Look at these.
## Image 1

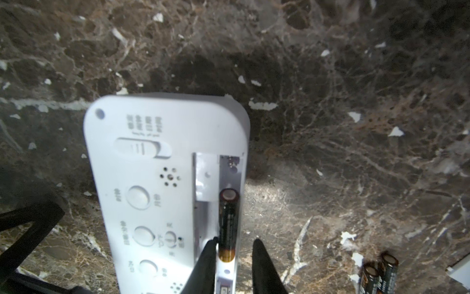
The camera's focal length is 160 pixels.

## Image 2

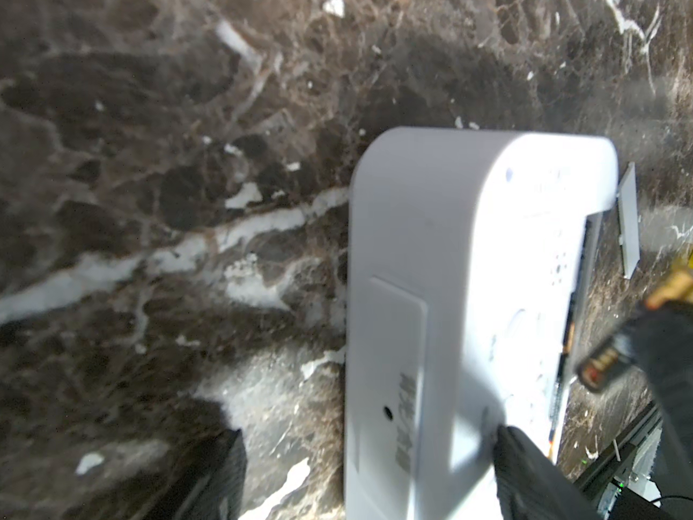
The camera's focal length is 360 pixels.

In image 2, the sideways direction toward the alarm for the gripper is right.
